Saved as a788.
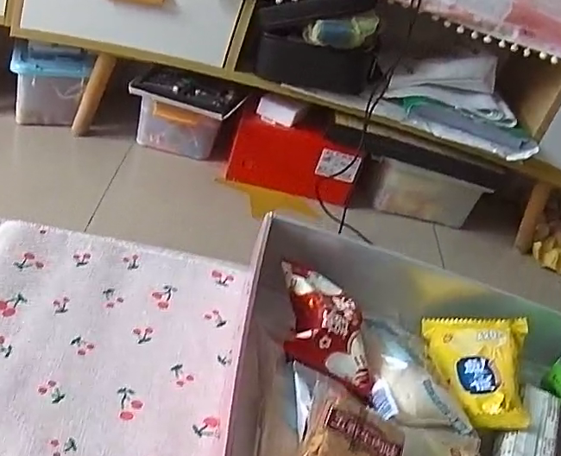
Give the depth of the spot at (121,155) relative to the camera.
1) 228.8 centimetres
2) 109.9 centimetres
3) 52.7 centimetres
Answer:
2)
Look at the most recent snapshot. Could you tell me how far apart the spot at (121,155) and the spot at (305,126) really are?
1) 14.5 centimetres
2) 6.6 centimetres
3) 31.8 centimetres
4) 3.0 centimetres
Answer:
3)
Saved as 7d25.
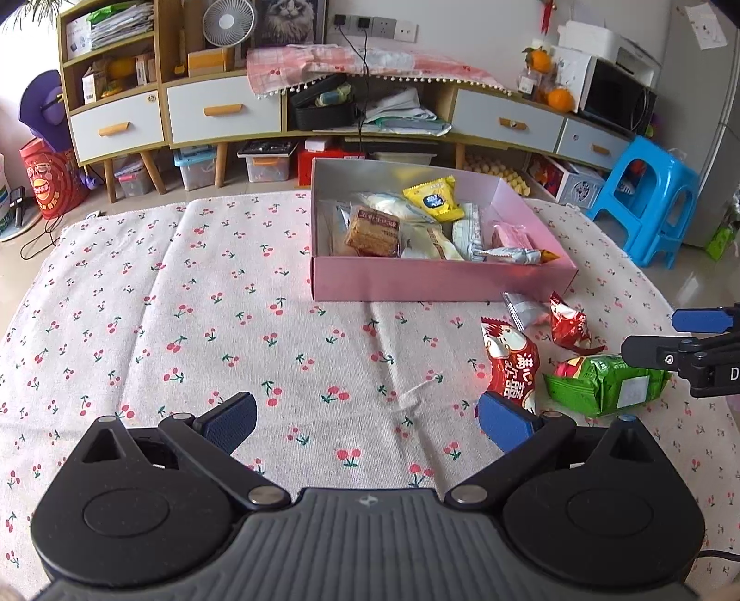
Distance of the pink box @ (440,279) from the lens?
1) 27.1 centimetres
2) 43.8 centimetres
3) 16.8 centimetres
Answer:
1)
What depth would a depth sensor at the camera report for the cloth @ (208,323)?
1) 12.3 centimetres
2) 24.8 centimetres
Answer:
2)
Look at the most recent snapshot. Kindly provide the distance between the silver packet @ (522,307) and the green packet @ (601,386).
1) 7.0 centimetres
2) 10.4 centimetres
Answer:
2)
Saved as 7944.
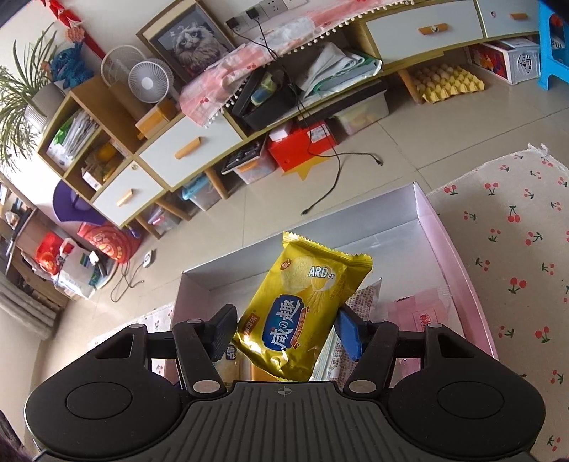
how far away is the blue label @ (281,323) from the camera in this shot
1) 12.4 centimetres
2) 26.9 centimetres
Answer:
1)
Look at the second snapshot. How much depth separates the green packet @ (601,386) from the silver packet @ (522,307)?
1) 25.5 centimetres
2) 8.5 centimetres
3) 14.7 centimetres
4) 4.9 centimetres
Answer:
2)
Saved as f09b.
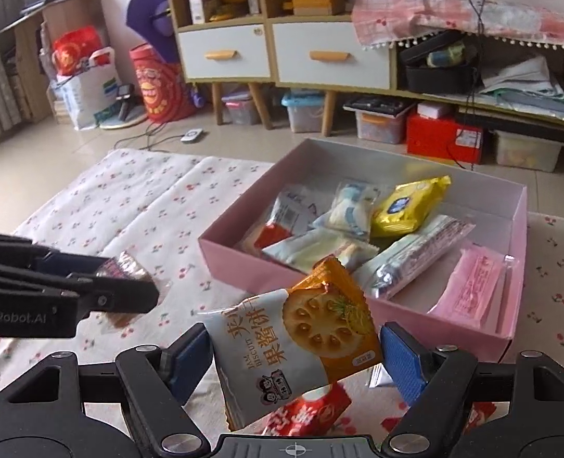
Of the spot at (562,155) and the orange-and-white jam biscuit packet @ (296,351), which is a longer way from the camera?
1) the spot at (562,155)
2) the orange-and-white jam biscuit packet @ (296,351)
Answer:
1)
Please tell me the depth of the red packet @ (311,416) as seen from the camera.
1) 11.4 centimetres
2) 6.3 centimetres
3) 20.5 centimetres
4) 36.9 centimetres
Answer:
3)
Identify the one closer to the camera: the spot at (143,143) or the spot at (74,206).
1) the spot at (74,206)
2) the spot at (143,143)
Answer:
1)
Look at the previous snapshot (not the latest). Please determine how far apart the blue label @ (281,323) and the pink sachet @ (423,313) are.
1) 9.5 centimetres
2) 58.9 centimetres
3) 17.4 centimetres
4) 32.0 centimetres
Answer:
1)
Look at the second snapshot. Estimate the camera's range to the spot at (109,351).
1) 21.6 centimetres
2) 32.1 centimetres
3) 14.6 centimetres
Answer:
1)
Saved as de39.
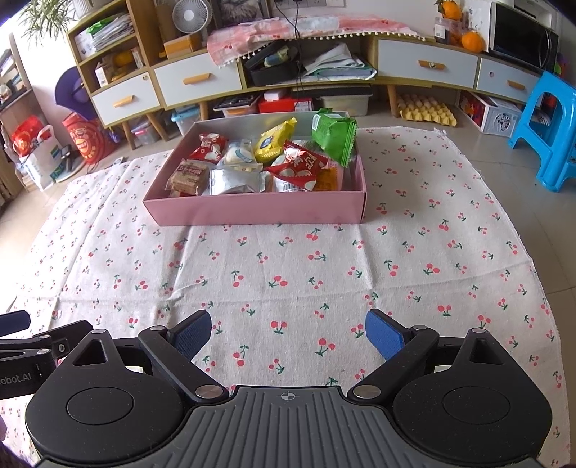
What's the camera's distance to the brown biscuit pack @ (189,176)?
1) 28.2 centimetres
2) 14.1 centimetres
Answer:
1)
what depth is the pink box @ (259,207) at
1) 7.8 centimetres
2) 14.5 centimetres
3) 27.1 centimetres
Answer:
3)
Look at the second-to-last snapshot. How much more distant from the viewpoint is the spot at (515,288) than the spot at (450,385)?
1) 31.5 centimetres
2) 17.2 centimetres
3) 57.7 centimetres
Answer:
2)
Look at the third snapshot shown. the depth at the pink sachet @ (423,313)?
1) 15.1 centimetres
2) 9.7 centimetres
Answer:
1)
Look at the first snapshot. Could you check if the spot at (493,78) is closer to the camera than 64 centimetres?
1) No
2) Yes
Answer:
1)
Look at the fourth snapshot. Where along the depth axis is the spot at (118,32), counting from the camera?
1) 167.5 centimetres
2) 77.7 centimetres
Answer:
1)
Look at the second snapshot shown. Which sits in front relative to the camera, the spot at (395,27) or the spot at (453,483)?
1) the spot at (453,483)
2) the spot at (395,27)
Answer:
1)
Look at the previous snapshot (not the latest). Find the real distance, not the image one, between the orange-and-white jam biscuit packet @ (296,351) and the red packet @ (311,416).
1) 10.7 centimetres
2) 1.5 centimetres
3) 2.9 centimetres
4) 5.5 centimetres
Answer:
1)
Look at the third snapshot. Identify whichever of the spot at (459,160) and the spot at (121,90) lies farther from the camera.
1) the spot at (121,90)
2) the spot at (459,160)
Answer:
1)
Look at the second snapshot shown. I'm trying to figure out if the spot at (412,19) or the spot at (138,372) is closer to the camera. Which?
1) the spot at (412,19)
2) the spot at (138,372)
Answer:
2)
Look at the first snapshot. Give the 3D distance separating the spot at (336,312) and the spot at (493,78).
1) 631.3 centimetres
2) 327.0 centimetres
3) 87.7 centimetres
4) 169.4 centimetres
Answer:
3)
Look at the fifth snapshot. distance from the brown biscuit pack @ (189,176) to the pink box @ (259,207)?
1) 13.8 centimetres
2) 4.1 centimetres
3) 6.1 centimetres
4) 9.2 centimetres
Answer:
4)
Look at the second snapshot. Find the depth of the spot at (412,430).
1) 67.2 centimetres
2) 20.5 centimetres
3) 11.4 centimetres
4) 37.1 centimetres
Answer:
2)
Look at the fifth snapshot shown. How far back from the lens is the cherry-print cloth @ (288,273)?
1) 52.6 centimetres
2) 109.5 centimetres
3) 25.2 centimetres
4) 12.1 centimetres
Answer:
3)
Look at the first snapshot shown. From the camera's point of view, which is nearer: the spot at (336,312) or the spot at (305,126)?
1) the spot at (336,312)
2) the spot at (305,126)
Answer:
1)
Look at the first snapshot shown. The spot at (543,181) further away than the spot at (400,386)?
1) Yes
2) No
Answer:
1)
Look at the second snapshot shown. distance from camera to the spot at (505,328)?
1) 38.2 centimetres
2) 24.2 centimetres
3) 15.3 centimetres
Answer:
2)
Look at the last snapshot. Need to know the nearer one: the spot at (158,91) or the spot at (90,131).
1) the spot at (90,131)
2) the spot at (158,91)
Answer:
2)
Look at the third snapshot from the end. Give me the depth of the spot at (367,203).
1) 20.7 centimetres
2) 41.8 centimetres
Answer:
1)
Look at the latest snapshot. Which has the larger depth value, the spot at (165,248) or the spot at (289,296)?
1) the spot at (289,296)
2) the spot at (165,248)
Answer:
2)
